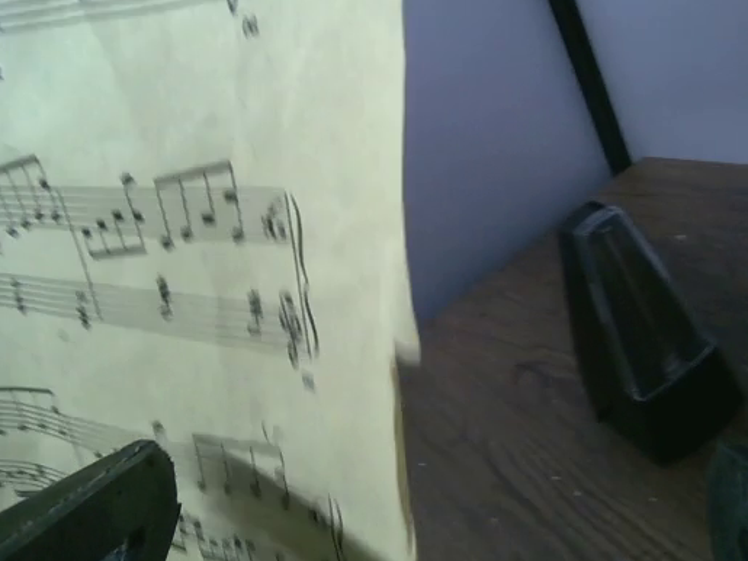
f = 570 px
Looking through the camera, the metronome at (660, 384) is about 17 inches away.
The width of the metronome at (660, 384) is 4 inches.
